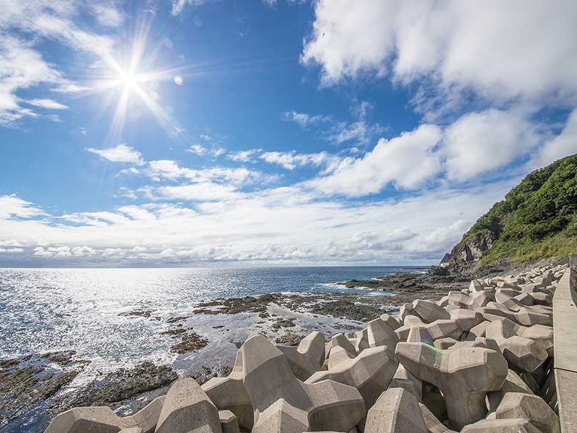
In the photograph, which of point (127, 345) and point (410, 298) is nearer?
point (127, 345)

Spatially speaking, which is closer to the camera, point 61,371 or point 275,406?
point 275,406

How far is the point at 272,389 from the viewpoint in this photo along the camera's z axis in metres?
3.45

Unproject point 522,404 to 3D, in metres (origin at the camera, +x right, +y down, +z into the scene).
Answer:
(2.68, 2.17, 2.97)

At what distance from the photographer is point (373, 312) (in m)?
20.3

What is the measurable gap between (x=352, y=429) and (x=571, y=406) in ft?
7.25

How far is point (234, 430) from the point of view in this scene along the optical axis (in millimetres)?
3200

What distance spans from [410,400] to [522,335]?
4.23 meters

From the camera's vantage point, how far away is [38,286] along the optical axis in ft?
198

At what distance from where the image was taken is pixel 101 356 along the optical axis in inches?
493

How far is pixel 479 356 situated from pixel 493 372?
22 cm

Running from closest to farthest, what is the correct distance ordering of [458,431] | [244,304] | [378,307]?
[458,431] → [378,307] → [244,304]

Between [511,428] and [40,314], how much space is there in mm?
35751

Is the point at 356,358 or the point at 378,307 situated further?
the point at 378,307

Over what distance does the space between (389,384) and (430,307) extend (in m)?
5.78

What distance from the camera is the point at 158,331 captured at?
56.1 ft

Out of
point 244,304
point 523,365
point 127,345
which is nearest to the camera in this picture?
point 523,365

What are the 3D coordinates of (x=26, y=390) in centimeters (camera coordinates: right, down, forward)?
(-986, 655, 907)

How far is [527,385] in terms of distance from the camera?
3946 millimetres

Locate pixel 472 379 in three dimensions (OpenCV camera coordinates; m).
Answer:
(2.60, 2.32, 3.64)

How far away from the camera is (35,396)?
8.69 metres

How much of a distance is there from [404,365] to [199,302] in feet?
98.4

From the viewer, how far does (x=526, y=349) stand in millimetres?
4290
